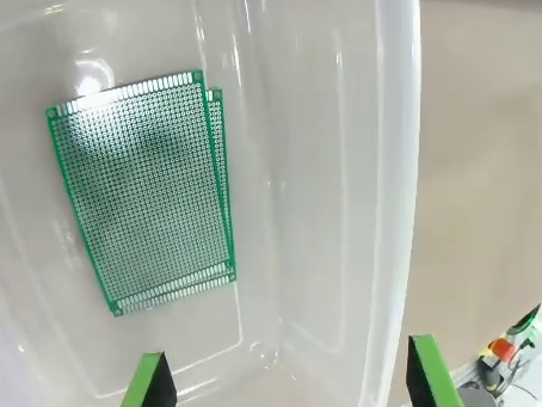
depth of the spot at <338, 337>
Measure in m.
0.251 metres
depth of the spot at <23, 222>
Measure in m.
0.197 metres
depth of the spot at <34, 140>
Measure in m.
0.186 metres
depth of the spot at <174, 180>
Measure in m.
0.229 metres
